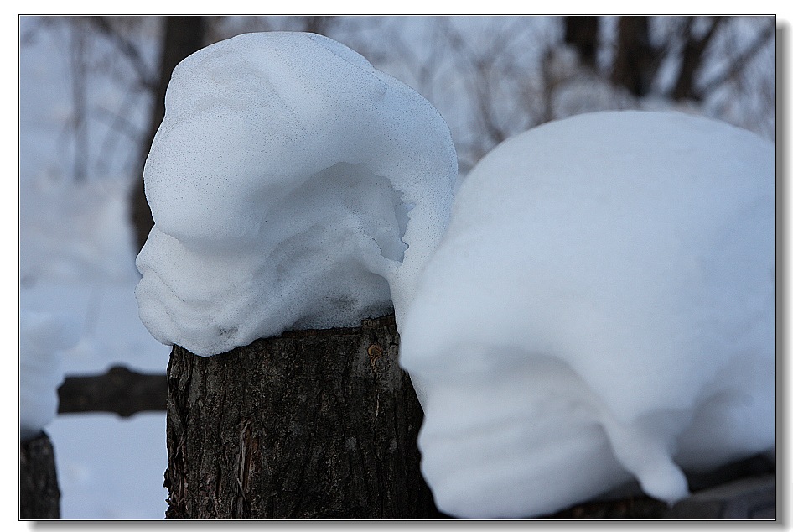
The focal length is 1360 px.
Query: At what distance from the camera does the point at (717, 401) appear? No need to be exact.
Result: 79cm
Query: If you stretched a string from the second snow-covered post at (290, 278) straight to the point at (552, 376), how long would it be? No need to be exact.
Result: 25cm
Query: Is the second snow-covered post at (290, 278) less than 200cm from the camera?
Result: Yes
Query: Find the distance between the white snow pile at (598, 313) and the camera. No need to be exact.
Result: 77cm
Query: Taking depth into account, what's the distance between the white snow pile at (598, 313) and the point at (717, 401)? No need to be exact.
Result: 9cm
